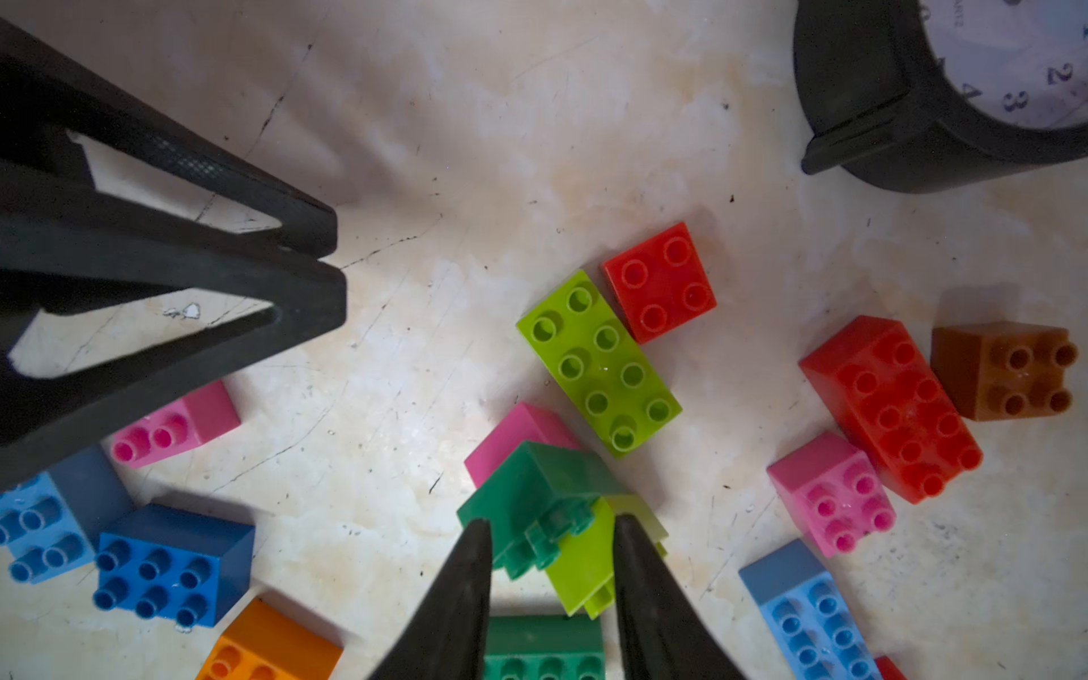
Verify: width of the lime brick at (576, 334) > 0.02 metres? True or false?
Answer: True
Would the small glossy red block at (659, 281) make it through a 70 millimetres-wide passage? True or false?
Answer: True
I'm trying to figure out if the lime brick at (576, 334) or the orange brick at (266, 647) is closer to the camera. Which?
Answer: lime brick
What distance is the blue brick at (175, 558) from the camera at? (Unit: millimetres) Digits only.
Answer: 154
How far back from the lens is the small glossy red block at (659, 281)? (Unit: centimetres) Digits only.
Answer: 13.9
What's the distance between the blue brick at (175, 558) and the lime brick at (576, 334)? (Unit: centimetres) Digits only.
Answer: 18.2
